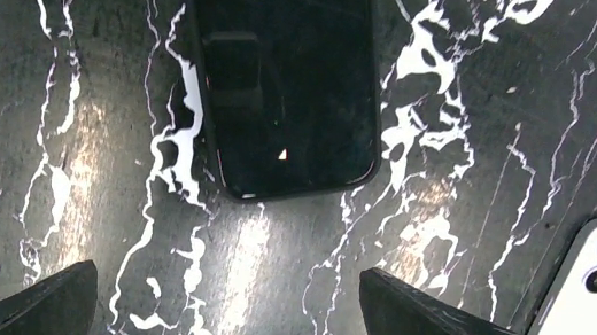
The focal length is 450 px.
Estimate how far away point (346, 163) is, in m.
0.21
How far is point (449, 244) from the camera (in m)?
0.23
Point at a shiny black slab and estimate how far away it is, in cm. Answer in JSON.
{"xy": [281, 67], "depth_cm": 19.3}
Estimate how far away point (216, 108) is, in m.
0.20
